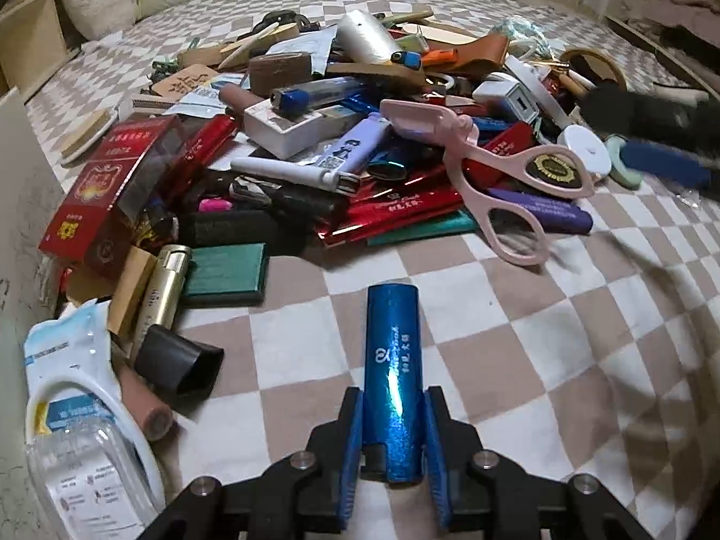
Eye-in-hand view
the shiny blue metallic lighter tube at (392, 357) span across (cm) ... 2
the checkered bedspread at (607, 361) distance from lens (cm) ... 14
